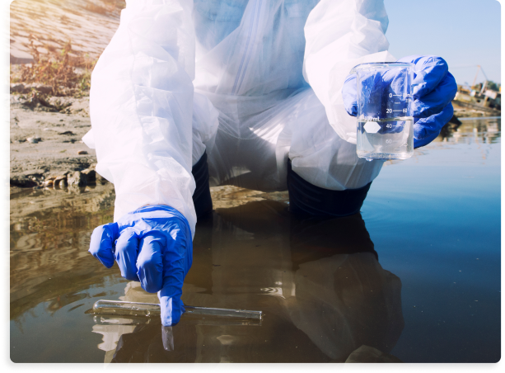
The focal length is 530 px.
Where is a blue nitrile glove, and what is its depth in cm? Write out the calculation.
Pixel: (149, 252)
Edges: (122, 217), (184, 311)
Span in the image = √((184 − 122)² + (311 − 217)²) = 113 px
Real span ≈ 10.2 cm
Depth = focal length × real span / span in the image = 530 × 10.2 / 113 = 47.8 cm
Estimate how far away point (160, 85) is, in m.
0.602
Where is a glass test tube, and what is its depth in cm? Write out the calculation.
Pixel: (156, 309)
Edges: (93, 306), (259, 314)
Span in the image = √((259 − 93)² + (314 − 306)²) = 166 px
Real span ≈ 16.2 cm
Depth = focal length × real span / span in the image = 530 × 16.2 / 166 = 51.7 cm
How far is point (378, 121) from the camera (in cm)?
52.0
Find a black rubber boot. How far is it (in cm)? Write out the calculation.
Pixel: (322, 198)
Edges: (287, 191), (362, 205)
Span in the image = √((362 − 287)² + (205 − 191)²) = 76 px
Real span ≈ 11.9 cm
Depth = focal length × real span / span in the image = 530 × 11.9 / 76 = 83.0 cm
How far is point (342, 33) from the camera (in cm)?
67.0
